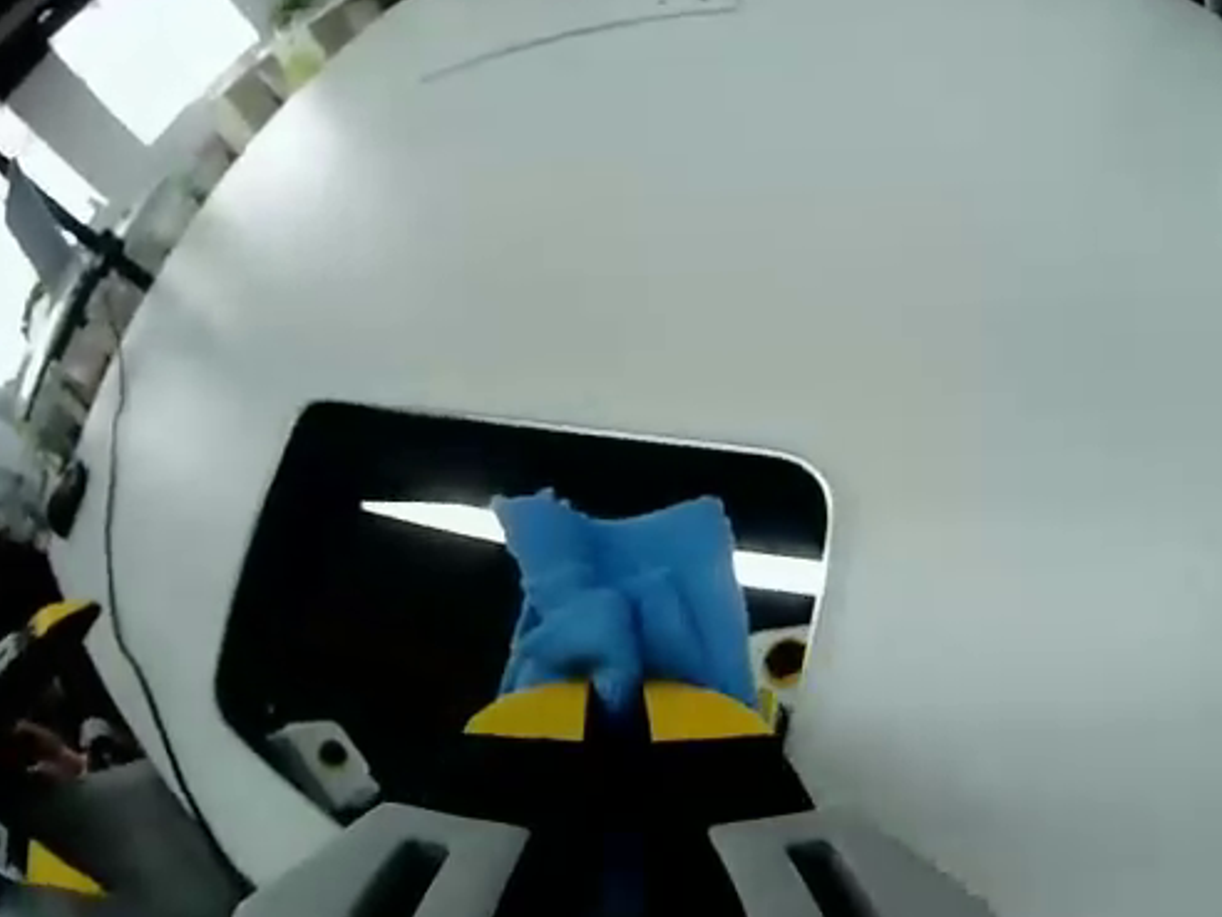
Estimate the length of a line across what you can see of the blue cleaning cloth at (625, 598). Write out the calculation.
Real size ≈ 4.9 cm
Edges: (524, 603), (740, 594)
Size in pixels = √((740 - 524)² + (603 - 594)²) = 216 px
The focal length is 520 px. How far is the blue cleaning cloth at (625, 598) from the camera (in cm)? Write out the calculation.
Distance from the camera = focal length · real size / size in pixels = 520 · 4.9 / 216 = 11.8 cm
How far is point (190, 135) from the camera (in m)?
2.715
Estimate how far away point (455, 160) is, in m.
0.281
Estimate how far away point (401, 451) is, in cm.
19.1
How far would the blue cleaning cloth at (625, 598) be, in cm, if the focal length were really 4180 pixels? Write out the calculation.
Distance from the camera = focal length · real size / size in pixels = 4180 · 4.9 / 216 = 94.8 cm
